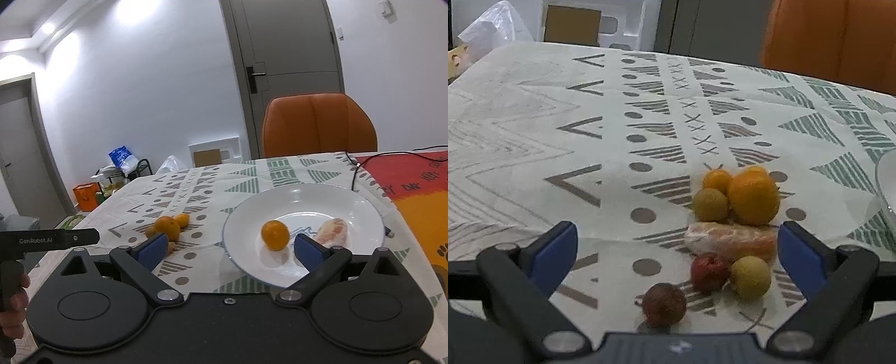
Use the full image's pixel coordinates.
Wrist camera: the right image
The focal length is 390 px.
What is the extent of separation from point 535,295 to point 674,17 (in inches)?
68.35

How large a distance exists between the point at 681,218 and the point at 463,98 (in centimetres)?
26.4

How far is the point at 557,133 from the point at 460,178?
0.103 meters

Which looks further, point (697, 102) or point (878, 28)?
point (878, 28)

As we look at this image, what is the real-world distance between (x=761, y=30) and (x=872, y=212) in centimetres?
156.5

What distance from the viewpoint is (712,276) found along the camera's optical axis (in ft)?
0.771

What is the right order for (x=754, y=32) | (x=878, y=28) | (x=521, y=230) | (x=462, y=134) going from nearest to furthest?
(x=521, y=230) < (x=462, y=134) < (x=878, y=28) < (x=754, y=32)

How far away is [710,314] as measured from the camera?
22.9 centimetres

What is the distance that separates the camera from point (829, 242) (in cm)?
29.1

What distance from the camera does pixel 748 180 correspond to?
0.280 m

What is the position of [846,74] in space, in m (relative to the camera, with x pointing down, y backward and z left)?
(-0.247, -0.836, -0.415)

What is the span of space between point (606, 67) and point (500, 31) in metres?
1.205

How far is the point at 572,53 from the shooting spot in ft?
1.636

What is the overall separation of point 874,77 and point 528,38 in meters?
1.349

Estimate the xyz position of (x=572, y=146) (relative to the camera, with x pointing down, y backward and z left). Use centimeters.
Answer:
(-3.0, -33.0, 8.6)

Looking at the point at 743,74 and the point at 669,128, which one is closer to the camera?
the point at 669,128

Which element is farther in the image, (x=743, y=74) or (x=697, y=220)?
(x=743, y=74)

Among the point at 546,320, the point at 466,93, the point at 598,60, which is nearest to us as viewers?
the point at 546,320

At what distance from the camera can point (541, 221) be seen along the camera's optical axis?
0.852 feet

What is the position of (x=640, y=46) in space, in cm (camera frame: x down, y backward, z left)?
(-61.0, -169.6, 14.8)

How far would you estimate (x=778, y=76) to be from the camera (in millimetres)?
549

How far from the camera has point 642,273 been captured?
246 millimetres

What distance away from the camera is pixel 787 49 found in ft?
2.354
